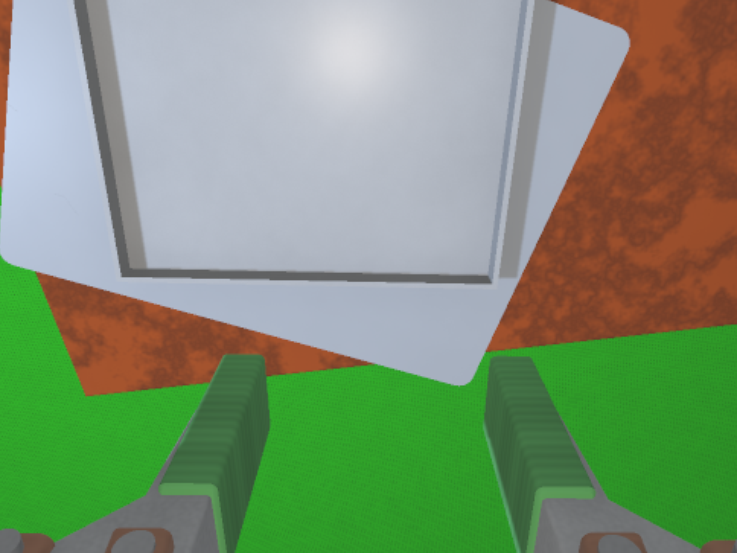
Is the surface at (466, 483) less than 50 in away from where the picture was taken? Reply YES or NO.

NO.

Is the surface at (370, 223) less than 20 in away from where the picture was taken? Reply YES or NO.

YES.

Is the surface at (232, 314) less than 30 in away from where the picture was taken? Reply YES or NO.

YES.

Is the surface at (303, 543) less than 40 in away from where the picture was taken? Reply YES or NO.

NO.

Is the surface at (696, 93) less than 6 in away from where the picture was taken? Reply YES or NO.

NO.

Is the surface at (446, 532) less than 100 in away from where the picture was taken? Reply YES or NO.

YES.

